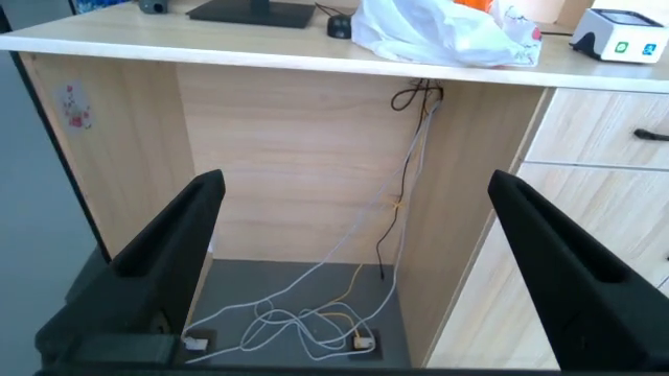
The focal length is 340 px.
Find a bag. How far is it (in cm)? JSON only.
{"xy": [439, 30], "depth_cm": 40.4}
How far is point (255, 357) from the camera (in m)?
1.065
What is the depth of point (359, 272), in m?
1.279
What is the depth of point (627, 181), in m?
0.594
